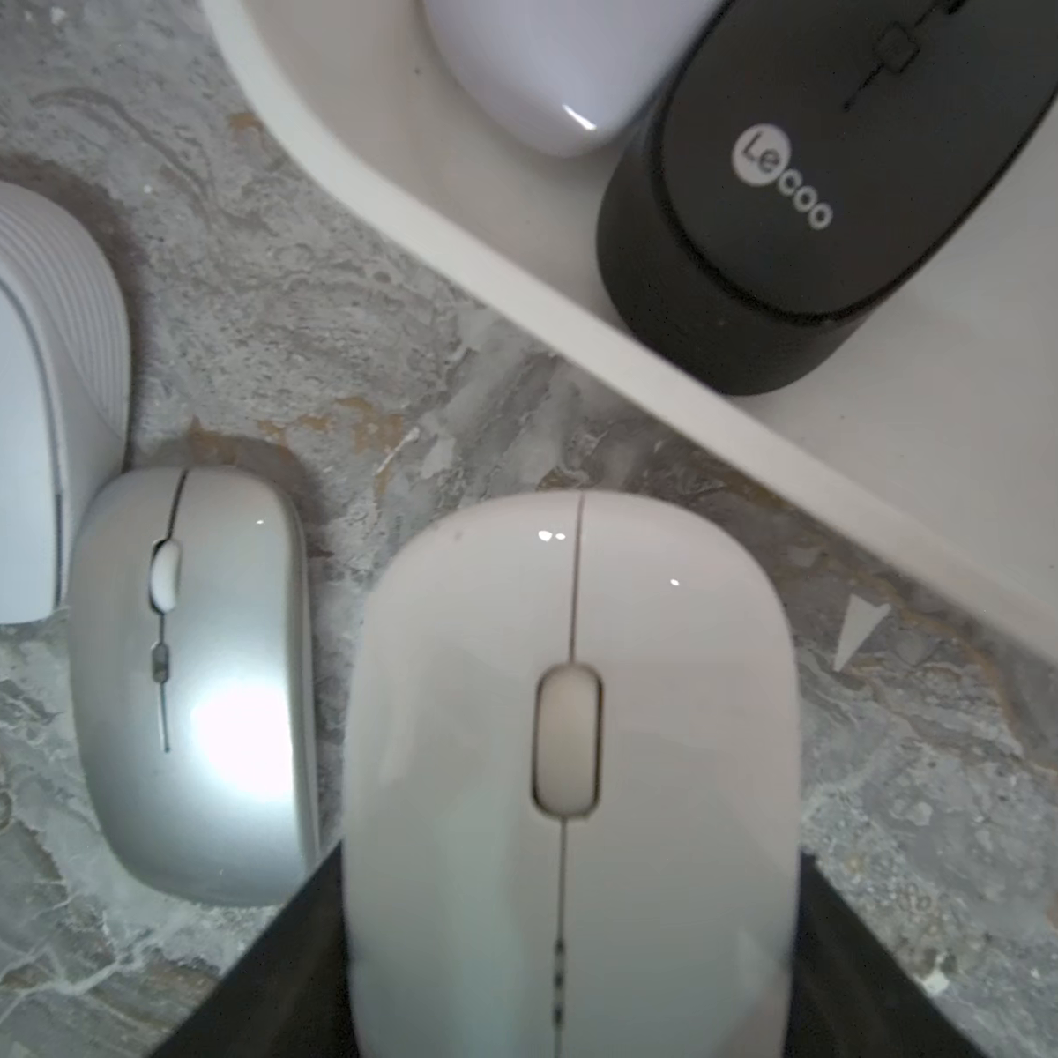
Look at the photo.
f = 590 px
**Say the depth of the silver mouse seen at (189, 600). In cm, please.**
Approximately 13.9 cm.

**How wide is the silver mouse seen at (189, 600), for grasping purposes? In cm, please.**
Best guess: 5.8 cm.

**Depth to the white mouse seen at (571, 718), please. In cm, please.**
Roughly 7.0 cm from the viewpoint.

**Can you estimate how long the silver mouse seen at (189, 600) is? In cm, please.**
About 10.7 cm.

